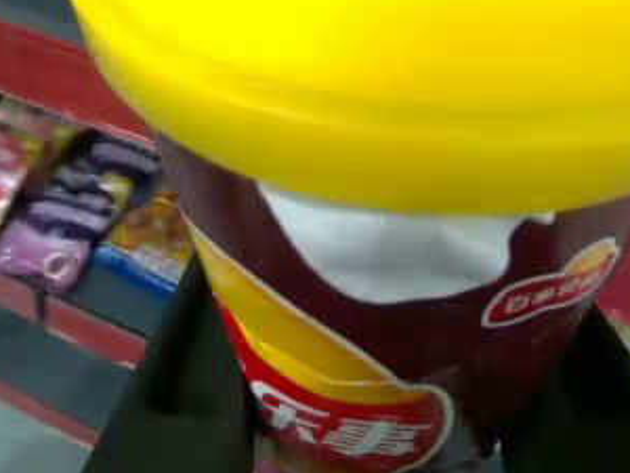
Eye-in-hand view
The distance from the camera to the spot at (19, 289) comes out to 0.772 m.
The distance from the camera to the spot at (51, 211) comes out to 0.804 m.
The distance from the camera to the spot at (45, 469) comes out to 1.148 m.
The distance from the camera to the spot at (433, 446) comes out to 0.083 m.
